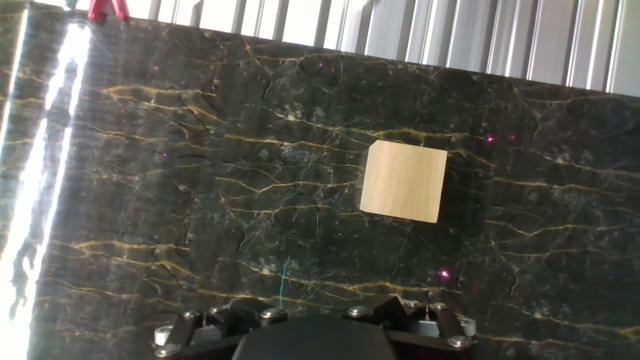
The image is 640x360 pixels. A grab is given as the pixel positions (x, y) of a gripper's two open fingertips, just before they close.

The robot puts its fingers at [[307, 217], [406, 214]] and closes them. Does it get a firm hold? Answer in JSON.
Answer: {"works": false, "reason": "finger_hits_object"}

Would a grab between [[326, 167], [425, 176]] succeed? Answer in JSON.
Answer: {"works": false, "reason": "finger_hits_object"}

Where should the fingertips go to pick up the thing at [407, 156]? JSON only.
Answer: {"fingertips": [[356, 176], [444, 189]]}

